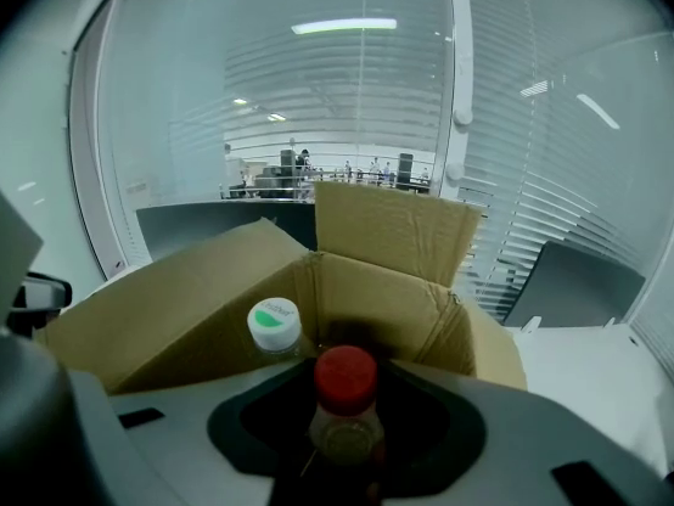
<question>Does the green-capped bottle at <273, 327> have a width larger than 7 cm? (yes/no)</question>
<answer>no</answer>
<question>Which sits in front relative to the camera, the upright red-capped bottle at <346, 404> or the box at <186, 304>?</question>
<answer>the upright red-capped bottle</answer>
